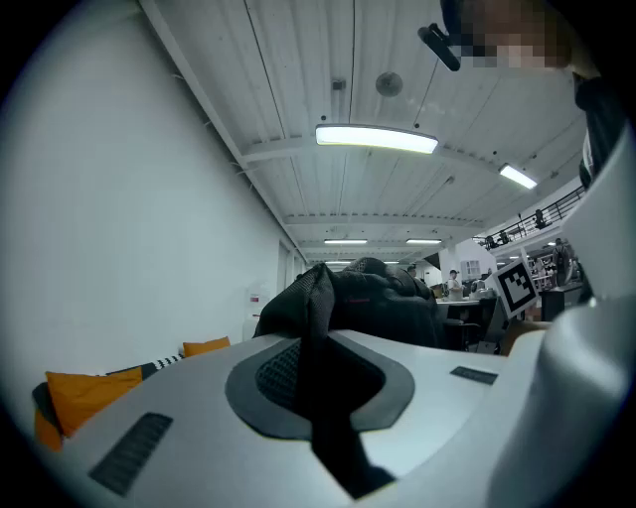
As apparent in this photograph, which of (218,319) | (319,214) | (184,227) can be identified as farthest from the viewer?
(319,214)

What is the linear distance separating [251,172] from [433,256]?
6243mm

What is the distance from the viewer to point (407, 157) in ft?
5.32

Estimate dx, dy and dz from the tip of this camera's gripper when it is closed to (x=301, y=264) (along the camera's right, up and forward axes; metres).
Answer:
(-0.483, -0.307, 5.138)

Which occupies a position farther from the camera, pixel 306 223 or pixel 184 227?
pixel 306 223

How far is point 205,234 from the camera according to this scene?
4.133 feet

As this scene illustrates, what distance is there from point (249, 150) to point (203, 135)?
1.843 ft

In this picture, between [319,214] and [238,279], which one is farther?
[319,214]

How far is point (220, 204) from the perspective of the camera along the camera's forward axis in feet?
4.82

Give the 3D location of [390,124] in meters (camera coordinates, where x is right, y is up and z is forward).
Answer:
(0.801, 1.392, 1.211)

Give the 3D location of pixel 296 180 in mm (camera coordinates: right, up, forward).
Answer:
(-291, 1175, 2223)

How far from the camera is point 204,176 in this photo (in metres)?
1.17

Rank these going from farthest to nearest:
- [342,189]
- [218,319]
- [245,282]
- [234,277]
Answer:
1. [342,189]
2. [245,282]
3. [234,277]
4. [218,319]

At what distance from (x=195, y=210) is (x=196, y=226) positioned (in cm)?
14.5

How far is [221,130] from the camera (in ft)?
3.62

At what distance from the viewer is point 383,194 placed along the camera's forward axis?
252.7cm

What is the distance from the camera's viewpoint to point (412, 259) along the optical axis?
5.10m

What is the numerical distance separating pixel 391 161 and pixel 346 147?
2.560 feet

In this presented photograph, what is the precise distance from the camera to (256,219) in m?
2.41

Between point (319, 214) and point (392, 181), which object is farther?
point (319, 214)

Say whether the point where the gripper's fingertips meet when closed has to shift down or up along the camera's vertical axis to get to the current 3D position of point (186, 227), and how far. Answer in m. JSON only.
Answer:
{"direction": "up", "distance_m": 0.277}

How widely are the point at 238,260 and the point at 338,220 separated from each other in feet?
7.43

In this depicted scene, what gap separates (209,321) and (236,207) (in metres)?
1.39

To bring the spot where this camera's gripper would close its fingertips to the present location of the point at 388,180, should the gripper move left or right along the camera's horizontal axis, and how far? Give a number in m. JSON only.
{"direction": "right", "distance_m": 1.156}

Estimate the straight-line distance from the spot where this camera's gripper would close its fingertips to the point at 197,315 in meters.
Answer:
1.52

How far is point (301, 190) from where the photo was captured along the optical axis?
2.51 m

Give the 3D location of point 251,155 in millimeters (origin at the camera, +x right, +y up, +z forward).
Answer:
(-727, 1144, 1476)
